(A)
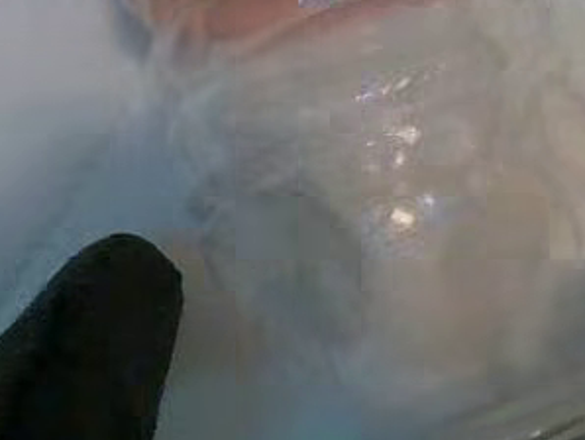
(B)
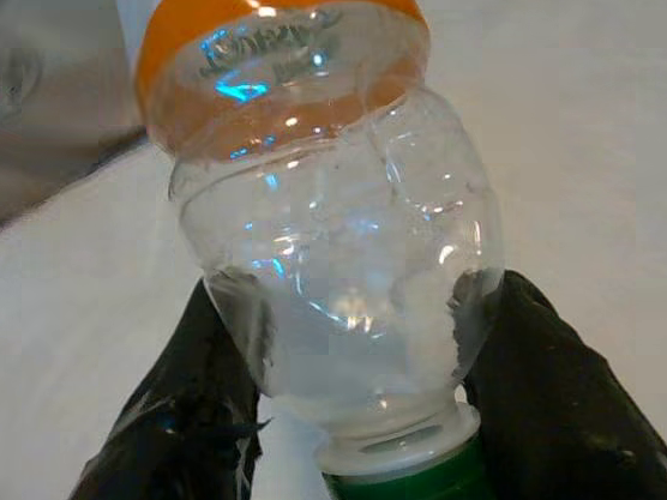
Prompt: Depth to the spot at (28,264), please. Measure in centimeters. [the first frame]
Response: 11.0 cm

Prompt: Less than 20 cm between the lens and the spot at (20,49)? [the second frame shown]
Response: Nope

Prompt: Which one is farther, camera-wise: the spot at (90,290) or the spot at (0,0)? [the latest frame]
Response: The spot at (0,0)

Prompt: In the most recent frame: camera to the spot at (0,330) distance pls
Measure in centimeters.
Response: 28.5 cm

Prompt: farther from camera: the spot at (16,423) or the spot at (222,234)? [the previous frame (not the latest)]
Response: The spot at (222,234)

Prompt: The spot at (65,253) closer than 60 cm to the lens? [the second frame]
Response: Yep

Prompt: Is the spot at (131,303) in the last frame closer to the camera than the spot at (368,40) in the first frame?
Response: Nope

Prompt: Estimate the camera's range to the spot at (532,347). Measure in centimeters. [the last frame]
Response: 6.7 cm

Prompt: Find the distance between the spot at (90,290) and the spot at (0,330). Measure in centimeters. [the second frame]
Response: 5.4 cm

